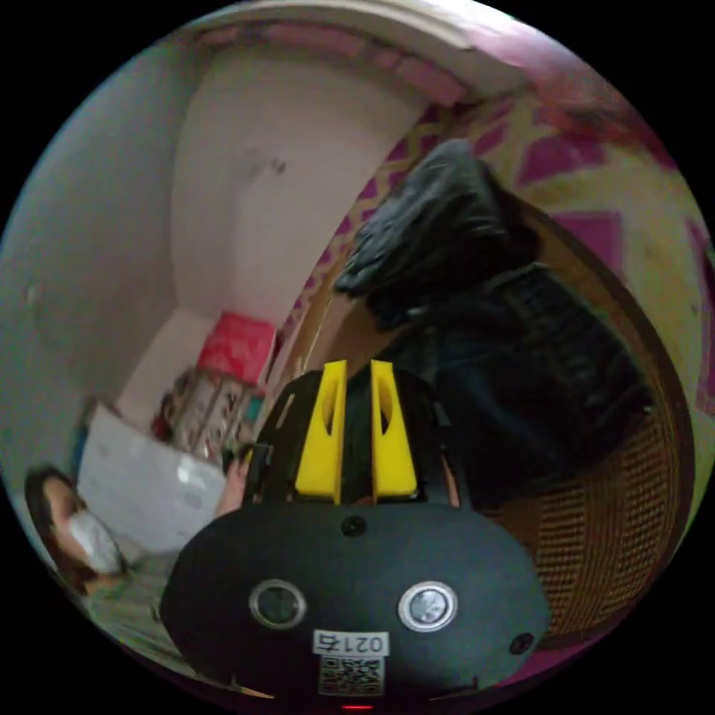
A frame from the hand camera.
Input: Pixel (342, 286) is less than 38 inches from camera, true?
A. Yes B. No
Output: A
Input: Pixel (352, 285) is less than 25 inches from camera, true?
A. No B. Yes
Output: B
